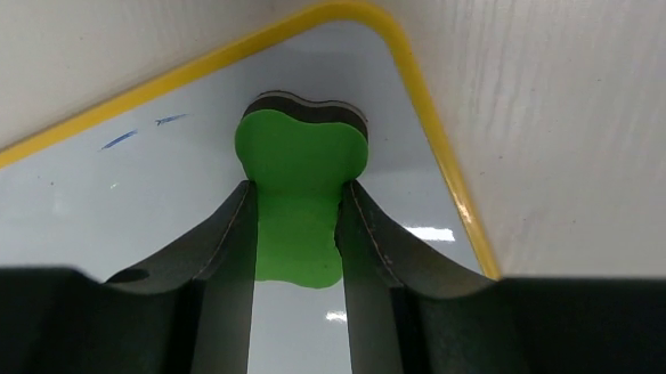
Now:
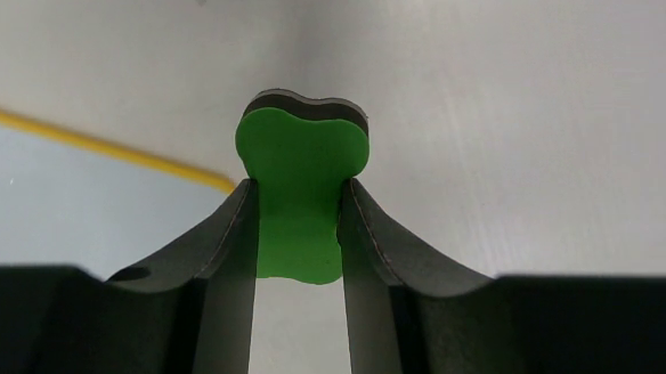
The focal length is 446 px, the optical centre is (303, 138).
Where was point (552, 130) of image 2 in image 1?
out of view
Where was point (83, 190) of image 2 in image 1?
hidden
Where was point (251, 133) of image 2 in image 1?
moved
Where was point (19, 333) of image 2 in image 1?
on the gripper
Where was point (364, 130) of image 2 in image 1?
moved
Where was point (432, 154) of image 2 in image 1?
out of view
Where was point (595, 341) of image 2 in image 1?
on the gripper
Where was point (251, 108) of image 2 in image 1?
moved
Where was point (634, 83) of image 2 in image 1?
out of view
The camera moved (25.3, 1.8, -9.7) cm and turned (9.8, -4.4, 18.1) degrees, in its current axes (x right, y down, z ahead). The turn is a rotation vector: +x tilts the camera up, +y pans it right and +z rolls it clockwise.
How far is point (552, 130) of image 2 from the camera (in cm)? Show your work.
Same point in image 1: out of view, so can't triangulate
Estimated depth ≈ 22.0 cm
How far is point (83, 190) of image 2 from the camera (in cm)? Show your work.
Same point in image 1: hidden, so can't triangulate
Estimated depth ≈ 25.2 cm
